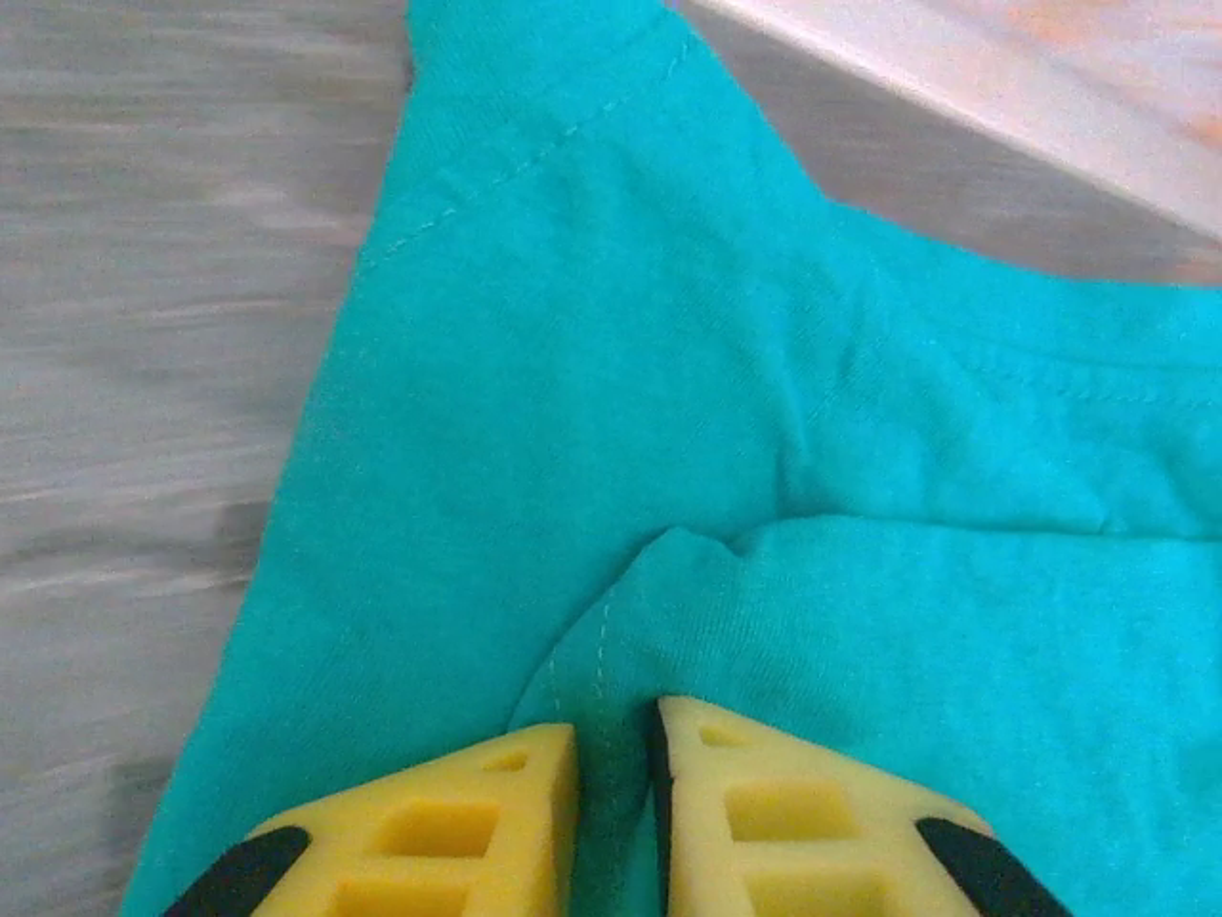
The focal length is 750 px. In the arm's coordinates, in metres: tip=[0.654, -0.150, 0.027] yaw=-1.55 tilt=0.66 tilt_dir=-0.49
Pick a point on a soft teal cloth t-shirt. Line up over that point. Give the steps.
Soft teal cloth t-shirt: at (663, 425)
Where the gripper would land: (611, 738)
Offset right in the image ≈ 0.009 m
Offset up in the image ≈ 0.040 m
Image right, in the arm's axes = (cos(yaw), sin(yaw)) = (cos(-1.55), sin(-1.55)) = (0.021, -1.000)
Image up, in the arm's axes = (-sin(yaw), cos(yaw)) = (1.000, 0.021)
Move = offset right × image right + offset up × image up = 0.009 × (0.021, -1.000) + 0.040 × (1.000, 0.021) = (0.040, -0.008) m
Target = tip + move = (0.654, -0.150) + (0.040, -0.008) = (0.694, -0.158) m
Length of the move = √(0.040² + (-0.008)²) = 0.041 m
Lined up to begin with (within 0.02 m)? 0.041 ≥ 0.02, so no
